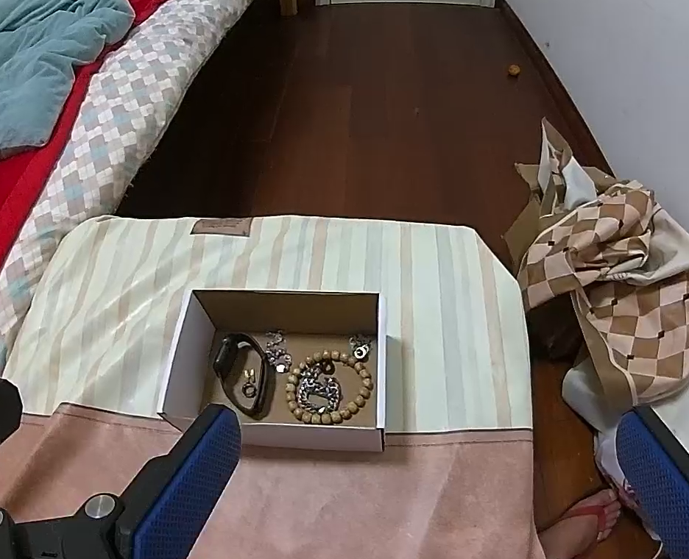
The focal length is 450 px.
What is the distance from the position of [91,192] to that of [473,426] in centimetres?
61.2

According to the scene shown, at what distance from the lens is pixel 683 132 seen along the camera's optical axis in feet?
2.369

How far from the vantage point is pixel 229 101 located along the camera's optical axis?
1513 mm

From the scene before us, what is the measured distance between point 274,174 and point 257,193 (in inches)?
3.23

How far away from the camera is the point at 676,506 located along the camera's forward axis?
65 mm

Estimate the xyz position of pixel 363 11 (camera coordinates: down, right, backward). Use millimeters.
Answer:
(-1316, 41, -1961)

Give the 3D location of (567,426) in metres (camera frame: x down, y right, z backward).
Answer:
(0.288, 0.420, -0.767)

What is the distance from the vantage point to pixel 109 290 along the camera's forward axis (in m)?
0.486

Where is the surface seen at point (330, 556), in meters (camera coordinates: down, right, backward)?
(0.221, -0.021, -0.317)

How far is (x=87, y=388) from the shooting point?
40.0 cm

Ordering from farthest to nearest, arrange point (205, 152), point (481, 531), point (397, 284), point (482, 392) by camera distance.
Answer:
point (205, 152) → point (397, 284) → point (482, 392) → point (481, 531)

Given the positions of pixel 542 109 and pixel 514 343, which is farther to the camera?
pixel 542 109

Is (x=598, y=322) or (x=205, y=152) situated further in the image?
(x=205, y=152)

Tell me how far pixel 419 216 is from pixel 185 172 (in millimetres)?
715

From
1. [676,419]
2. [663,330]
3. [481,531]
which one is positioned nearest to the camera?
[481,531]

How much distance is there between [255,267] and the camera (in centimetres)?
48.8

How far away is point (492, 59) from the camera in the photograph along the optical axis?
1617mm

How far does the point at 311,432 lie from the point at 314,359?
0.099m

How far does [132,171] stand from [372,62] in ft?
4.002

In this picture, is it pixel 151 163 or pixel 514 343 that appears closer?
pixel 514 343

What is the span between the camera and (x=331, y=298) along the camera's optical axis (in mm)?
388

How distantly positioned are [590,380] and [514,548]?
515 mm

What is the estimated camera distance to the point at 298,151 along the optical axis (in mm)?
1314
